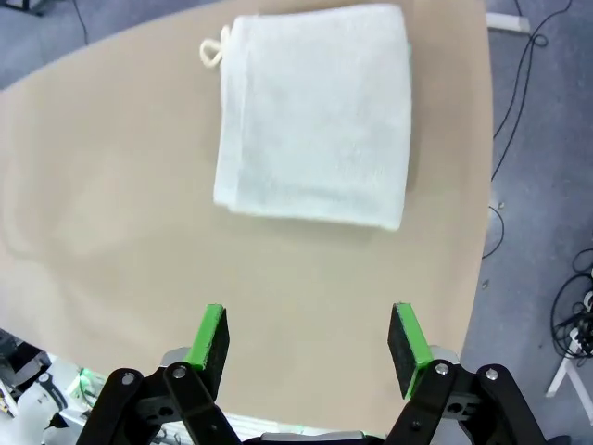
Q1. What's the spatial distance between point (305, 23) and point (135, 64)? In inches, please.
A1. 8.9 inches

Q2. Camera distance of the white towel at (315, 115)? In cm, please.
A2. 27.7 centimetres

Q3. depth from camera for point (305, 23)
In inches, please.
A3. 10.3 inches

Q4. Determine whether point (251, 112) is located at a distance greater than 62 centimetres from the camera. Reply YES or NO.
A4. NO

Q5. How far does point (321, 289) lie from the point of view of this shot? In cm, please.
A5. 38.7 centimetres

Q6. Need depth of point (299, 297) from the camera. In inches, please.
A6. 15.6 inches

